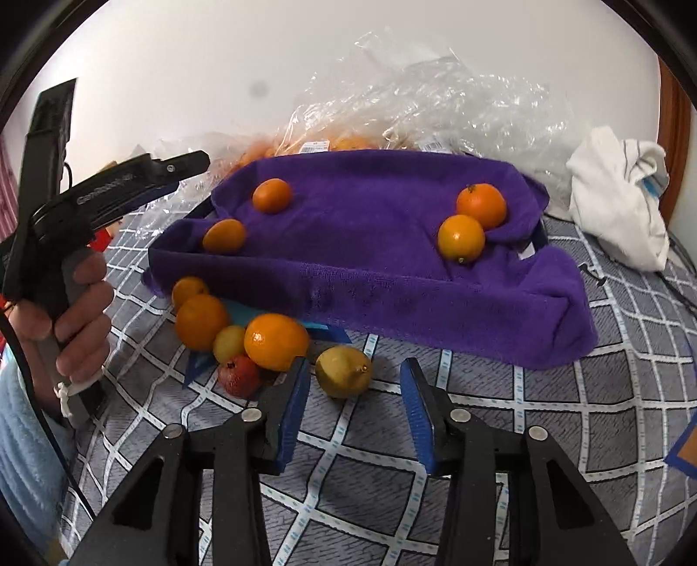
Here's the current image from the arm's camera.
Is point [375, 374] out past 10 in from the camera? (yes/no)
No.
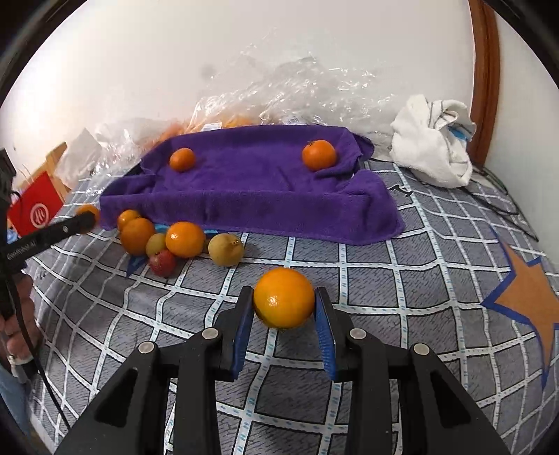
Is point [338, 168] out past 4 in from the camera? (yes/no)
Yes.
